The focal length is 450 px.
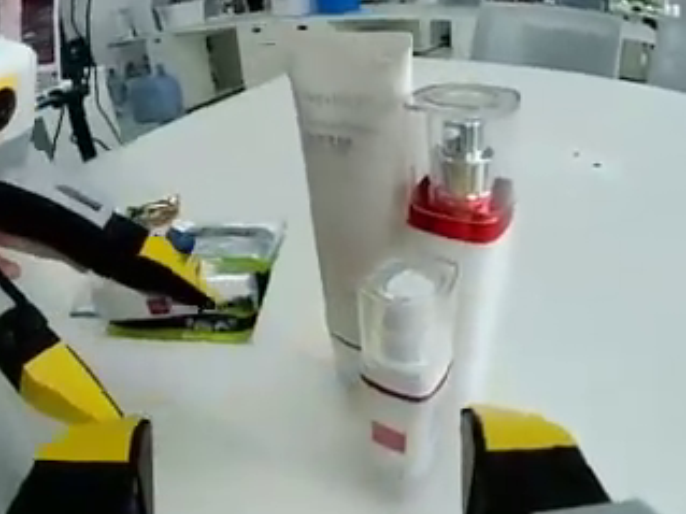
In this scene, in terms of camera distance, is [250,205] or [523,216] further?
[250,205]

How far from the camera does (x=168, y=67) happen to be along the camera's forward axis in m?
3.265

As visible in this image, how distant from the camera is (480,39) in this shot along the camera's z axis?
112.5 centimetres

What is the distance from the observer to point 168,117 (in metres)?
3.316

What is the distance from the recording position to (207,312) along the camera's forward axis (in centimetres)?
31.5

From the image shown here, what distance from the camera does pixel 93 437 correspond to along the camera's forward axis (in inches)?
3.45

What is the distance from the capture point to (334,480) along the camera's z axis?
0.204 metres

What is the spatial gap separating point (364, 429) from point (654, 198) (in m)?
0.387

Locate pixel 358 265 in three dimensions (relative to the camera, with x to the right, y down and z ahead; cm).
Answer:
(0.7, 0.4, 20.5)

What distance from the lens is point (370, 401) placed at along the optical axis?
0.160 metres

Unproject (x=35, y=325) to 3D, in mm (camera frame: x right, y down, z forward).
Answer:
(-117, 29, 144)

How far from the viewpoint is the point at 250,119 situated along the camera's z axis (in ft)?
2.386

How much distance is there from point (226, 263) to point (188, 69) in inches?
140.26

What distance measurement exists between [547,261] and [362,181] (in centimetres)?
21.9

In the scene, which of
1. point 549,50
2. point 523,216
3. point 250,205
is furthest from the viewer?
point 549,50

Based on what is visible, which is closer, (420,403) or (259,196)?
(420,403)

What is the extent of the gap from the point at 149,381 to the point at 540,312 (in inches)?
10.29

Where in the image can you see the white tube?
(355, 179)
